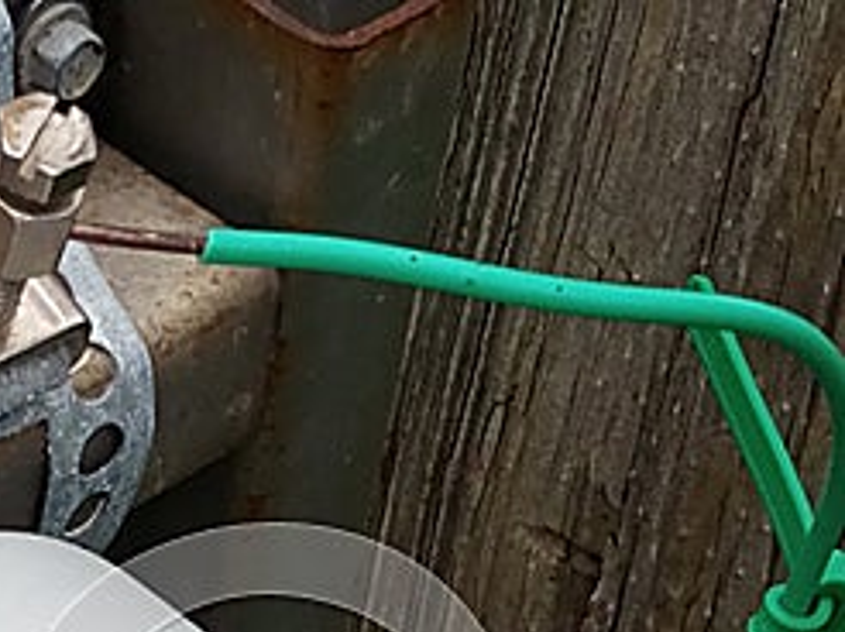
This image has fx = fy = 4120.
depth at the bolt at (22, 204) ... 47.0 centimetres
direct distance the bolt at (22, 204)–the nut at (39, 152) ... 0.7 centimetres
